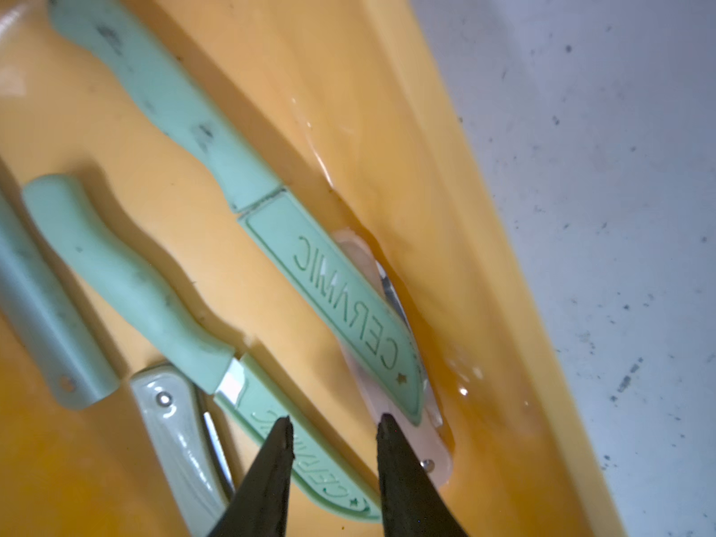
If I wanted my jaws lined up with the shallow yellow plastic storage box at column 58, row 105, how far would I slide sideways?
9.3 centimetres to the left
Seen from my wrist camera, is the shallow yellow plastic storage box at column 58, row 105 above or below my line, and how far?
8.7 centimetres up
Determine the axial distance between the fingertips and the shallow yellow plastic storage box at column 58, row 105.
4.9 centimetres
